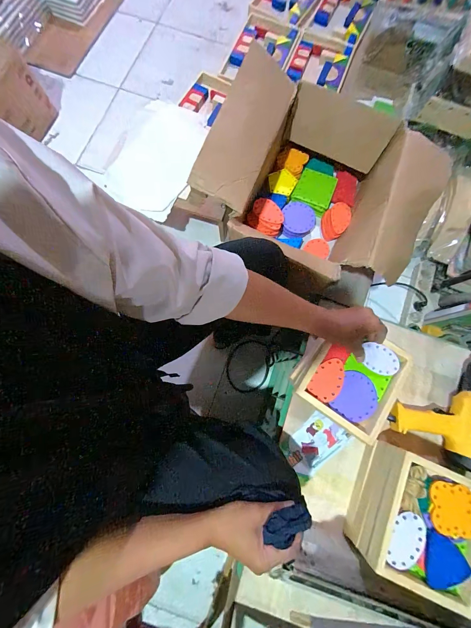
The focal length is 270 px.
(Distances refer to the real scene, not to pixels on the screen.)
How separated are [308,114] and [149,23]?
125.3 centimetres

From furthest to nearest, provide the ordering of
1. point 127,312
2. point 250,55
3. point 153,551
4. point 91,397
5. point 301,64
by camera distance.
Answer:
point 301,64 → point 250,55 → point 91,397 → point 153,551 → point 127,312

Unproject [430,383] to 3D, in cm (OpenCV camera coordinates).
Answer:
(42.8, 15.2, 58.7)

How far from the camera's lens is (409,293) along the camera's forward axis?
3.015 feet

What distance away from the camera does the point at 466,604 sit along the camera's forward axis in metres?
0.400

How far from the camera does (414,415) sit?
1.756 feet

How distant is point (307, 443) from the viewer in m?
0.552

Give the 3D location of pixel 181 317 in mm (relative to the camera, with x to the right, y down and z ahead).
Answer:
(-69, 5, 345)

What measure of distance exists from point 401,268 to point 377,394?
270 millimetres

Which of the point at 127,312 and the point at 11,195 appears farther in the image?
the point at 127,312

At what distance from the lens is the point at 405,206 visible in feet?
1.798

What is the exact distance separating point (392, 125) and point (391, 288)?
50.4cm

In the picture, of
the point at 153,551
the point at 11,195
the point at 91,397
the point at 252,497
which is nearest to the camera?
the point at 11,195

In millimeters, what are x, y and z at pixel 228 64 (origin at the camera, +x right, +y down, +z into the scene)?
(-31, -1086, 1162)

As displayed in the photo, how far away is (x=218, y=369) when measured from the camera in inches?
35.19

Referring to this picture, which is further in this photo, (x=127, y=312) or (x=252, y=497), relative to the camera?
(x=252, y=497)

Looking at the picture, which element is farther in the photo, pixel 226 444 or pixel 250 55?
pixel 250 55

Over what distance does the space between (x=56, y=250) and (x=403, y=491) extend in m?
0.570

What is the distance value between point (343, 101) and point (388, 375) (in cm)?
61.5

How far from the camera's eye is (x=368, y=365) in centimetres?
50.5

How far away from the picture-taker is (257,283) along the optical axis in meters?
0.378

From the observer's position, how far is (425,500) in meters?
0.436

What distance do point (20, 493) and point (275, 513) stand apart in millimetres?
340
